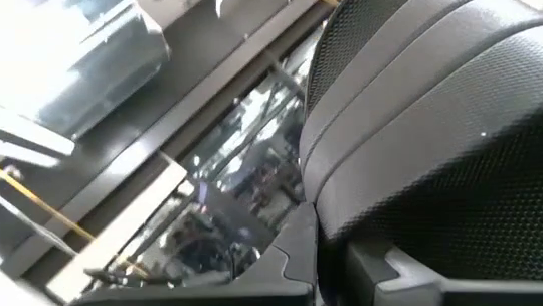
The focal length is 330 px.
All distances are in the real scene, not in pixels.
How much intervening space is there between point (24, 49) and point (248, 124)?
2013 mm

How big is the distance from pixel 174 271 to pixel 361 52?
11.448ft

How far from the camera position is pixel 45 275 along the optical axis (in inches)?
115.71

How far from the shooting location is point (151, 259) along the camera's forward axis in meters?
3.20

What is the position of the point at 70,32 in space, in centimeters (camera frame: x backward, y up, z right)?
(-198.5, 69.7, -116.2)

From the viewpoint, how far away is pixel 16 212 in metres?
2.87

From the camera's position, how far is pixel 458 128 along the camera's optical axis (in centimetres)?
7.2

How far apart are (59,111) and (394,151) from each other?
9.871 feet

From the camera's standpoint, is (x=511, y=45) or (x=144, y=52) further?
(x=144, y=52)

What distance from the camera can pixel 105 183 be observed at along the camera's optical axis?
3080 mm

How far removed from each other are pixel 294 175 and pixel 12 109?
2.44 metres

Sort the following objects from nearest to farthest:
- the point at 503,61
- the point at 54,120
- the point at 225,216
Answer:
the point at 503,61
the point at 225,216
the point at 54,120

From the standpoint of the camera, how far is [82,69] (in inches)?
97.86

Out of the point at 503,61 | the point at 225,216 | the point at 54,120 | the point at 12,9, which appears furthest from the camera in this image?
the point at 54,120

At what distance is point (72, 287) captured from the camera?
116.94 inches

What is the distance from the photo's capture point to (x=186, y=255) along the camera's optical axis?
3272mm

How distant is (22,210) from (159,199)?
1.10m

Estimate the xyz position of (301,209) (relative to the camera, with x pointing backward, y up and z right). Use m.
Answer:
(-0.099, -0.017, 0.009)

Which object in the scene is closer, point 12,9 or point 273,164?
point 12,9

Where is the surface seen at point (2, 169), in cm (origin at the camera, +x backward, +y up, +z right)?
(-281.1, -13.9, -220.4)

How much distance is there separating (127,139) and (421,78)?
134.38 inches

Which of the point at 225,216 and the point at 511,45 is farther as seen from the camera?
the point at 225,216

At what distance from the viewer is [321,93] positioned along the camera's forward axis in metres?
0.11
